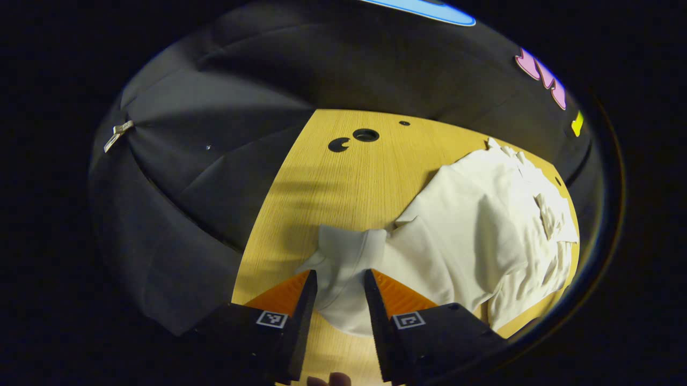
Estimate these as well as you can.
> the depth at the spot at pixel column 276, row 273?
Around 0.166 meters
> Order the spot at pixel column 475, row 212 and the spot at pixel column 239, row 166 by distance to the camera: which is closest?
The spot at pixel column 475, row 212
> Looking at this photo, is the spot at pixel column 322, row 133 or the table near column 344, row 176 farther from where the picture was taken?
The spot at pixel column 322, row 133
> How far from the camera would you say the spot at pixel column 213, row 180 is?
Around 0.378 meters
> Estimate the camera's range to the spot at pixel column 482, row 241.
Around 0.171 meters
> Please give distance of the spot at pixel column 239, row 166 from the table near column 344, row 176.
Around 0.329 meters
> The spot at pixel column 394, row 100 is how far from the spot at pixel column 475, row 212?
Around 0.342 meters
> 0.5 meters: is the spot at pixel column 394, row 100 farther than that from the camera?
No
